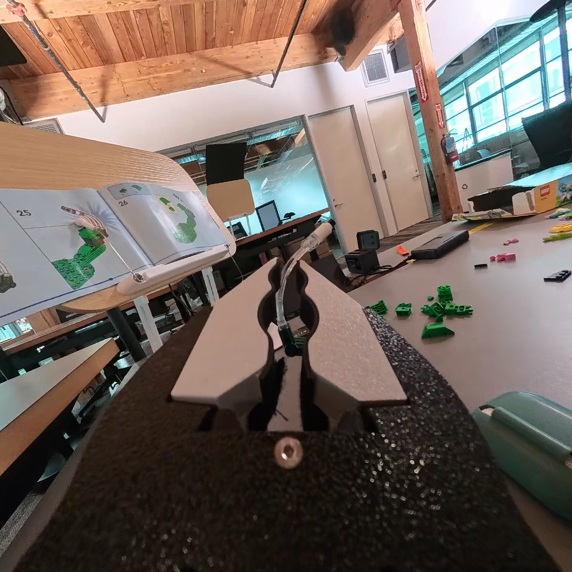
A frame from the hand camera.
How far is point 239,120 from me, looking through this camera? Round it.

about 360 centimeters

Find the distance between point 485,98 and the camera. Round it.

about 429 centimeters

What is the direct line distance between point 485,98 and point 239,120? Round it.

about 439 centimeters

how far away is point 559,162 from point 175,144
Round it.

about 401 centimeters

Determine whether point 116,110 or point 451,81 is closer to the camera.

point 116,110

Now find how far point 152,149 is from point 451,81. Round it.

about 522 centimeters

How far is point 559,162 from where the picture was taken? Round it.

about 161 centimeters

